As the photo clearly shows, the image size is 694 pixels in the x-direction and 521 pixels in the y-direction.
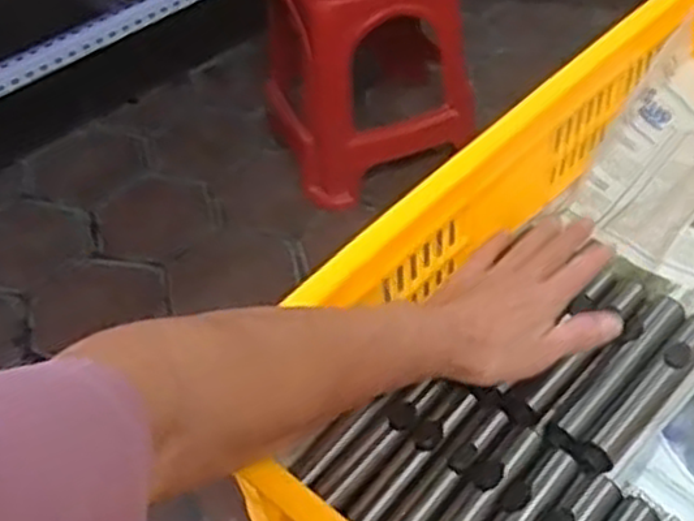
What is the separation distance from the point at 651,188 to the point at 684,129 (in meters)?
0.071

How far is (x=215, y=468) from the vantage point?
1.435 feet

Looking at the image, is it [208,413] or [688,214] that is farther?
[688,214]

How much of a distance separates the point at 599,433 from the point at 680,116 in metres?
0.332

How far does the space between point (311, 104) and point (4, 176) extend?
2.121 ft

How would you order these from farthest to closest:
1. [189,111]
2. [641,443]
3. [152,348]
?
1. [189,111]
2. [641,443]
3. [152,348]

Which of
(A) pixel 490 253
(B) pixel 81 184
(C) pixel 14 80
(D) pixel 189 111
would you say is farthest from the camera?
(D) pixel 189 111

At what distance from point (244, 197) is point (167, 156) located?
0.538 ft

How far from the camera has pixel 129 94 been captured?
183.3 centimetres

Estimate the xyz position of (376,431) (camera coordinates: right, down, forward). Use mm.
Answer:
(21, 117, 623)

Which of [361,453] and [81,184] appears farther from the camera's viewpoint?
[81,184]

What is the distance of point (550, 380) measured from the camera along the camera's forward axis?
0.621 metres

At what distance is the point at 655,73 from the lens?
0.768 meters

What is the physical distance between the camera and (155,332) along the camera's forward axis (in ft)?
1.323

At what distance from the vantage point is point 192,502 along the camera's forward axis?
1220 mm

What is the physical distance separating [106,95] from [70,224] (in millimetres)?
265

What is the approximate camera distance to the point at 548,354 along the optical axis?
593 mm

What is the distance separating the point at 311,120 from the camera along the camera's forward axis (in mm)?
1632

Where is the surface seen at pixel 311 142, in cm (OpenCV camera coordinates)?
(-6.3, -21.7, 166.8)

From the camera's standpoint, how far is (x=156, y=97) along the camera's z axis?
1.930 m

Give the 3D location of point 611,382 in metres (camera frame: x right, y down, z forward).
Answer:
(0.183, 0.084, 0.618)

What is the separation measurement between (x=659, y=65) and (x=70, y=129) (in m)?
1.323
